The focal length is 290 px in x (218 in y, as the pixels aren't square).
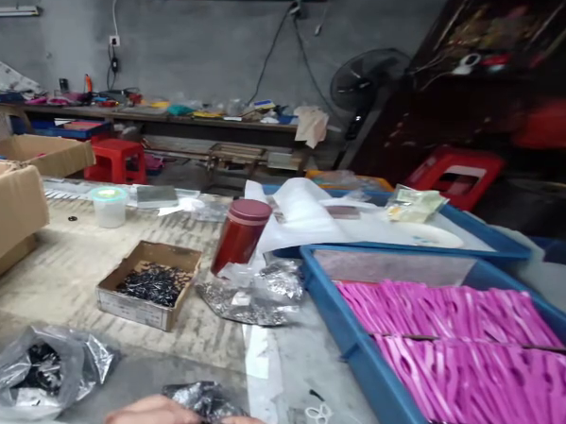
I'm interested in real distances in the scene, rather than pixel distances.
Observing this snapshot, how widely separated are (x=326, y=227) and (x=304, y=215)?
7.6cm

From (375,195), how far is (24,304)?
85.6 centimetres

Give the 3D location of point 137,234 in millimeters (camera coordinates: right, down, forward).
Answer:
(-300, 63, 586)

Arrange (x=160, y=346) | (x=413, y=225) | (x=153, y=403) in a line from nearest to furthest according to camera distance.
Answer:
1. (x=153, y=403)
2. (x=160, y=346)
3. (x=413, y=225)

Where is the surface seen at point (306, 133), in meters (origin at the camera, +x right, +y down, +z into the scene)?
(0.135, -0.725, 2.371)

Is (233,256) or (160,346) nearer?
(160,346)

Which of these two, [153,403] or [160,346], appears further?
[160,346]

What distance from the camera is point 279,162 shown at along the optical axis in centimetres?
286.9

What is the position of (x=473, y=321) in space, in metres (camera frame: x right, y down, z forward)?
(0.229, 0.194, 0.521)

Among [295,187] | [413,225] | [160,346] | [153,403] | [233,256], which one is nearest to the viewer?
[153,403]

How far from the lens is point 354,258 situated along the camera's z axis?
23.72 inches

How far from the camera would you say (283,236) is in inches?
23.25

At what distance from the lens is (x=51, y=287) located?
38.2cm

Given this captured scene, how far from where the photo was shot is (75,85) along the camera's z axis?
99.76 inches

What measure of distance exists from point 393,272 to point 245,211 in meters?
0.33

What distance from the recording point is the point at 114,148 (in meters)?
1.78

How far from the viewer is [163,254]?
495 mm

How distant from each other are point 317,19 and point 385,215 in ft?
7.49

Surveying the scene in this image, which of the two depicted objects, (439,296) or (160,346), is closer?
(160,346)

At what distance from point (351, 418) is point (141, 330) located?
26.5 cm

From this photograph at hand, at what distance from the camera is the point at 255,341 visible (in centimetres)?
42.2

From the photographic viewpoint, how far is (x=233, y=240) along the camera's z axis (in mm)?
474

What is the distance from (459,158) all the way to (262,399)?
2573 mm
